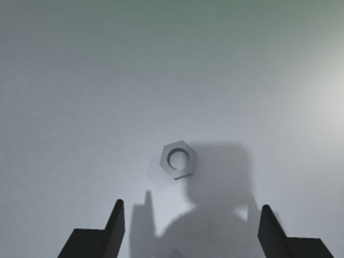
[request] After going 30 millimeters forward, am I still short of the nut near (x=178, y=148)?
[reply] yes
